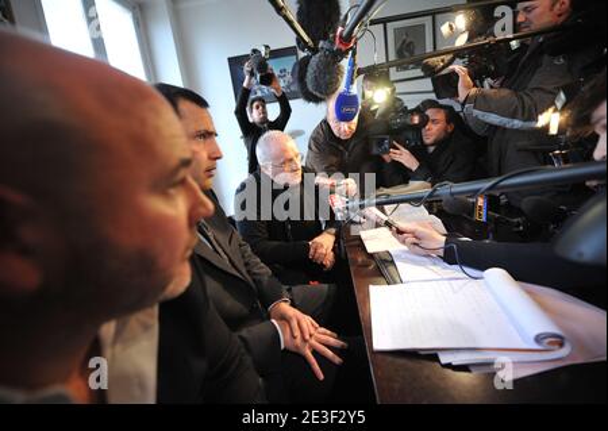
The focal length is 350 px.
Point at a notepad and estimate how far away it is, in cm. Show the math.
Pixel: (462, 316)
Endpoints: (372, 312), (558, 327)
Size in the image = sqrt((558 - 372)^2 + (327 - 312)^2) = 187 px
Real size: about 32.0 cm
Distance from the camera = focal length * real size / size in the image = 350 * 32.0 / 187 = 59.9 cm
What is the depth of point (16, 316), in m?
0.384
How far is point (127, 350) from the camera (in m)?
0.497
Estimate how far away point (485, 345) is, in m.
0.536
